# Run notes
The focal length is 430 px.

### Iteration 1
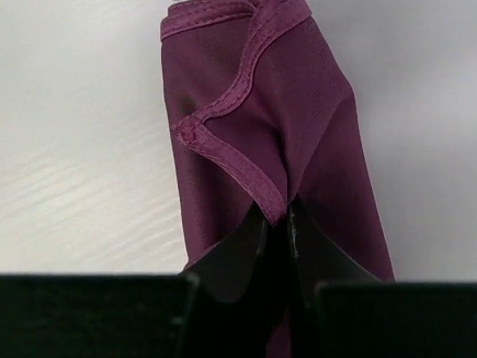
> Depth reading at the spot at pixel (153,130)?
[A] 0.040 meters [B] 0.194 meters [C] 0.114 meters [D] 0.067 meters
[B] 0.194 meters
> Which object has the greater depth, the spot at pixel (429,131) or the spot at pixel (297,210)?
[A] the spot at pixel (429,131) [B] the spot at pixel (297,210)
[A] the spot at pixel (429,131)
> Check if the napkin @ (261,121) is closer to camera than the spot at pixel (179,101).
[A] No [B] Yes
[B] Yes

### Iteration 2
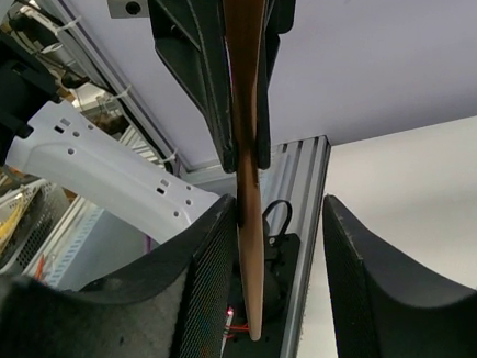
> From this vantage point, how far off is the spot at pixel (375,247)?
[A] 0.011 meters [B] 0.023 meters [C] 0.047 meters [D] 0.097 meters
[D] 0.097 meters
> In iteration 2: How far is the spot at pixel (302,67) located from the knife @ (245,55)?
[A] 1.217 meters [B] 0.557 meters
[B] 0.557 meters
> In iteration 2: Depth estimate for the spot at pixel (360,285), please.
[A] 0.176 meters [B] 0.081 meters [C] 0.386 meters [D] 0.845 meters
[B] 0.081 meters
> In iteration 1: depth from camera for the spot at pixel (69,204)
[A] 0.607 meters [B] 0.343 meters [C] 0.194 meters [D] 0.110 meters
[C] 0.194 meters
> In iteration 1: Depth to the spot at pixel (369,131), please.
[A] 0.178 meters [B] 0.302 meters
[A] 0.178 meters
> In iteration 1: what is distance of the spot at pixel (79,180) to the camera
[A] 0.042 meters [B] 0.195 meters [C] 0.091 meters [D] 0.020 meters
[B] 0.195 meters
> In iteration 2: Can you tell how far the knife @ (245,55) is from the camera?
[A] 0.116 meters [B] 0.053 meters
[A] 0.116 meters
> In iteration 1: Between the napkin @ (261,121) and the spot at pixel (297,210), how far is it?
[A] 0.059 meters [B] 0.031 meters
[B] 0.031 meters
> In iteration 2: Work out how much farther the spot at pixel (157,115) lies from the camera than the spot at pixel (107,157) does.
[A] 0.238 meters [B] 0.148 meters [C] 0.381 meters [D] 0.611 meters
[C] 0.381 meters
